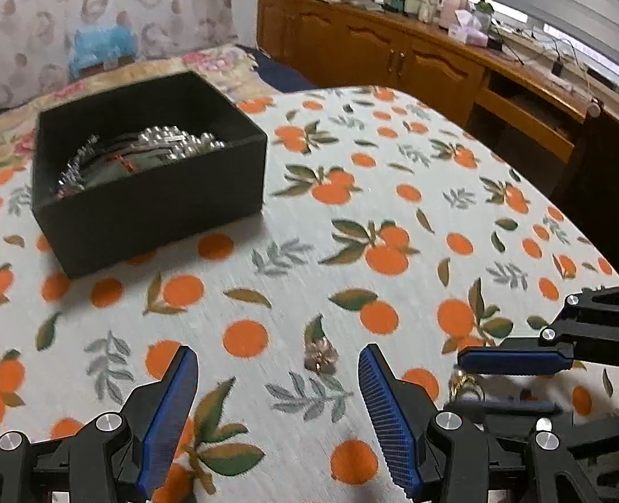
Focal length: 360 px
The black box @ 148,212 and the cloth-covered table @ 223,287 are 6 centimetres apart.
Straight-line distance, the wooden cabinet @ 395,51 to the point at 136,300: 152 centimetres.
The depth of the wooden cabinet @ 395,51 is 131 centimetres.
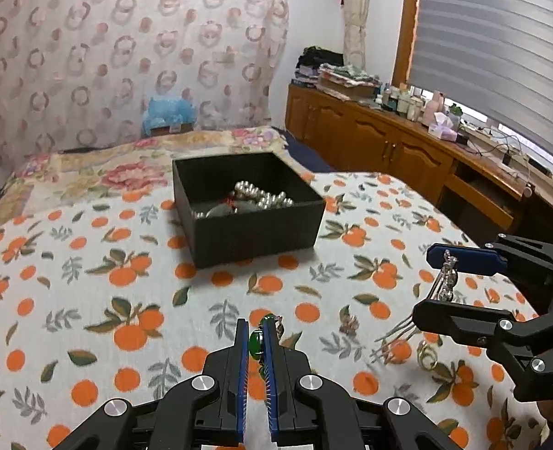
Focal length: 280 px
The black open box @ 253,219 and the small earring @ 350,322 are 12 centimetres apart.
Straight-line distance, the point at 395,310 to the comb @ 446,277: 11 centimetres.
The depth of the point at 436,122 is 130 centimetres.
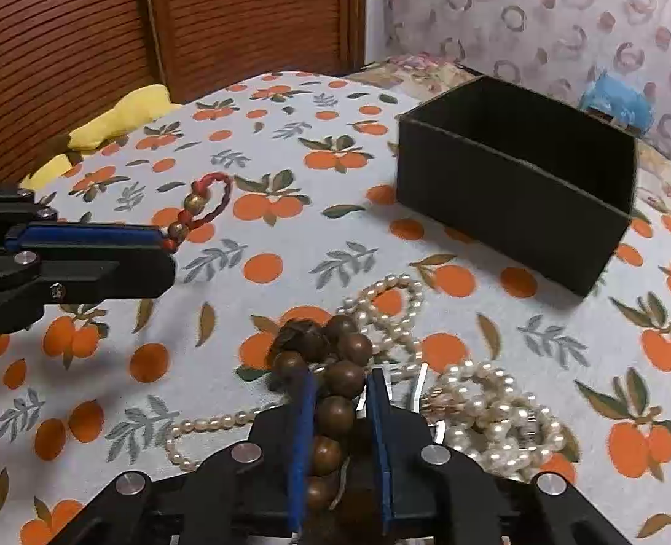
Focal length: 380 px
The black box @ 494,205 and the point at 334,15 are 125 centimetres apart.
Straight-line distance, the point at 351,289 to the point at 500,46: 209 centimetres.
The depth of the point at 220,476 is 7 centimetres.
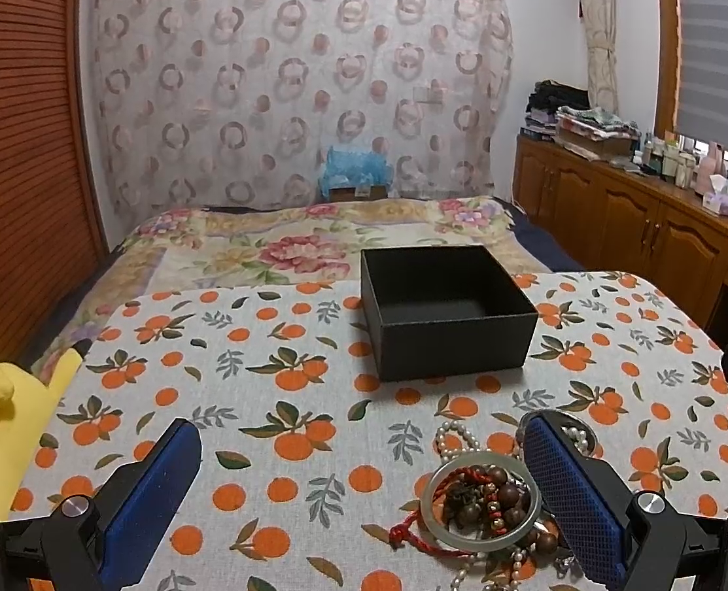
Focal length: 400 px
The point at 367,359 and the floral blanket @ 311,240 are 101 centimetres apart.
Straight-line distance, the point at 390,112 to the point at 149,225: 140 centimetres.
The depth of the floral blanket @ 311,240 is 130 centimetres.
